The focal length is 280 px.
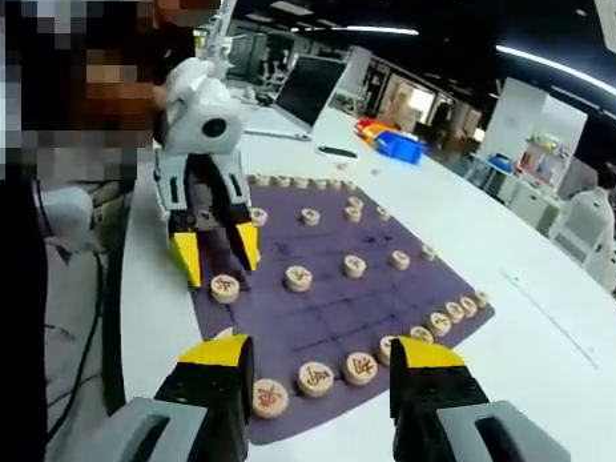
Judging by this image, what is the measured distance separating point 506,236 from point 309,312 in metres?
0.655

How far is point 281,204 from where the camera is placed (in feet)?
1.397

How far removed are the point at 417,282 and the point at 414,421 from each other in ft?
1.014

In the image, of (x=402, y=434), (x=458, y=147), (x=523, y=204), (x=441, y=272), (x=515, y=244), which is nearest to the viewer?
(x=402, y=434)

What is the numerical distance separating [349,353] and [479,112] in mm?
6043

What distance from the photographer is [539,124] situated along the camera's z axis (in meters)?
2.773

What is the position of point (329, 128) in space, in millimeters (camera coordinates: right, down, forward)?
(84, -414, 1081)

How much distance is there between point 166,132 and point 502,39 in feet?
14.606

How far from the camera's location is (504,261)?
0.487 meters

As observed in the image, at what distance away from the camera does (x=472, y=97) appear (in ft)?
14.815

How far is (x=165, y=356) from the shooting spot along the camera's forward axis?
17.8 centimetres

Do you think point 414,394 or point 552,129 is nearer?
point 414,394

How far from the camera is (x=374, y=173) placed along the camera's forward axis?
2.339 feet

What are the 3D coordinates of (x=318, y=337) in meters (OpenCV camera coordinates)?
(0.009, 0.095, 0.238)

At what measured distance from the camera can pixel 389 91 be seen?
5.088 meters

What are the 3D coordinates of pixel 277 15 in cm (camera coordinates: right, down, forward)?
(-69.3, -439.2, 449.3)

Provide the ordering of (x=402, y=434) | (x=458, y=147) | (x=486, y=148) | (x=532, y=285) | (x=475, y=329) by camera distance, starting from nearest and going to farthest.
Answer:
(x=402, y=434) < (x=475, y=329) < (x=532, y=285) < (x=486, y=148) < (x=458, y=147)

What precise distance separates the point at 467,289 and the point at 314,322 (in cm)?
25.5

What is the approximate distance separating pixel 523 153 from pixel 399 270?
4.001m

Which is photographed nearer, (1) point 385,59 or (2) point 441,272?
(2) point 441,272

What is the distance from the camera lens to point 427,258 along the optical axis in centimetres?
40.4

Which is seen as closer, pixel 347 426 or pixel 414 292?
pixel 347 426

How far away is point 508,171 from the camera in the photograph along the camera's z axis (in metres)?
2.805
